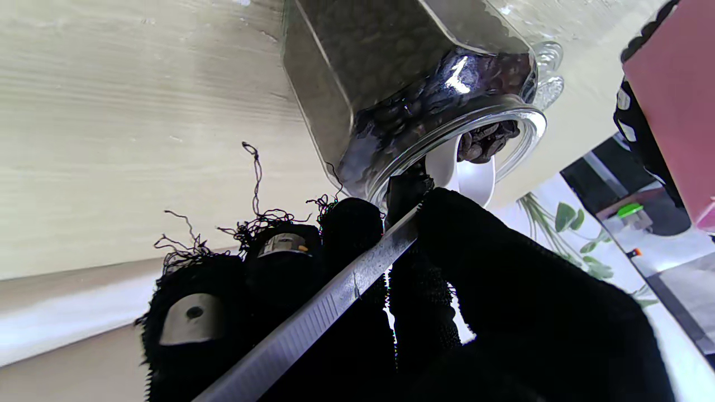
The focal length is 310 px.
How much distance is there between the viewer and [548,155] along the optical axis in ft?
2.031

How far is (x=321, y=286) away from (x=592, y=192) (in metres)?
2.891

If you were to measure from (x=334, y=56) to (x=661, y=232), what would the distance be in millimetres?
3047

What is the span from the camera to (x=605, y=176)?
7.381 feet

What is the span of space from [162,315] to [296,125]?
0.791 ft

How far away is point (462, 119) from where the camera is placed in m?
0.124

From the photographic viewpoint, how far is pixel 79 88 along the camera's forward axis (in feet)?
0.613

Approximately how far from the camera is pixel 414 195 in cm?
11.3

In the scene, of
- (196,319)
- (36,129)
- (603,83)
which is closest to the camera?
(196,319)

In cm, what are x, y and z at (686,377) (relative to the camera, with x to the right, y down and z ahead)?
(81.0, 42.7, 71.7)

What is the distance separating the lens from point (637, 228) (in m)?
2.310

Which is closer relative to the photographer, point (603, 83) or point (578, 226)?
point (603, 83)

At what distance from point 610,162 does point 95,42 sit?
286.4cm

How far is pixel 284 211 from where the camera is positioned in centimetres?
41.2

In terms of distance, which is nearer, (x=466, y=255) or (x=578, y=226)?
(x=466, y=255)

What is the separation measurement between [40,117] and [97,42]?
7.0 centimetres

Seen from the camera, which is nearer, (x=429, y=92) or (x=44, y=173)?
(x=429, y=92)

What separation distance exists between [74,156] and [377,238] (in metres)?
0.256

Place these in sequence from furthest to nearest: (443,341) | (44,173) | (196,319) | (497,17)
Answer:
(44,173) → (497,17) → (443,341) → (196,319)

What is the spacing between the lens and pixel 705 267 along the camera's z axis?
204.3cm

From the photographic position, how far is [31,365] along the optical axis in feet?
0.947

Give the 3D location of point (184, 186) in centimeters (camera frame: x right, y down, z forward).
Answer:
(-16.4, -1.4, 29.7)

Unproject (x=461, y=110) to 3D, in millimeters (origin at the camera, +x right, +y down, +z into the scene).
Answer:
(45, -37, 125)
